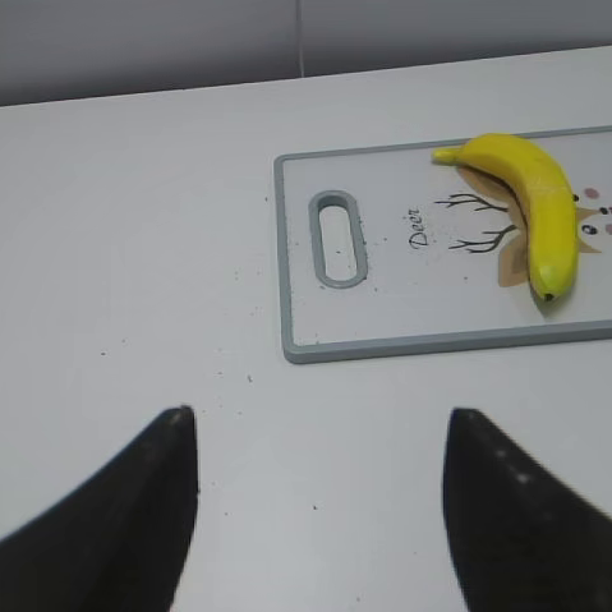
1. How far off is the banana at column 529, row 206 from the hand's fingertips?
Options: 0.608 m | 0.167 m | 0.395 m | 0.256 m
0.395 m
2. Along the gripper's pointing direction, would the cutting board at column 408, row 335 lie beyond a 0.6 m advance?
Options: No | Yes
No
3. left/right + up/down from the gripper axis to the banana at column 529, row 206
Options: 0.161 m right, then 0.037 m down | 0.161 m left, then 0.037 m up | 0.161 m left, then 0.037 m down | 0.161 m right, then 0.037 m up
0.161 m right, then 0.037 m down
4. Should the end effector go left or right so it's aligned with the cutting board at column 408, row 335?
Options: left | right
right
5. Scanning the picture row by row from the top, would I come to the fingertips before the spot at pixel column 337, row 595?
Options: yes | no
yes
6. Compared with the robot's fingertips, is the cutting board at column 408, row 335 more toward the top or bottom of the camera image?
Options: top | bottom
top
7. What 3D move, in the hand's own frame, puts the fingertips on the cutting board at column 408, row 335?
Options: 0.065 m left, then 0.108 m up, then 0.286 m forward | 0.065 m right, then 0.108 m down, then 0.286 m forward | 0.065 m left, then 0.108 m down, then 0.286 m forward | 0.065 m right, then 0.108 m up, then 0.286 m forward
0.065 m right, then 0.108 m down, then 0.286 m forward
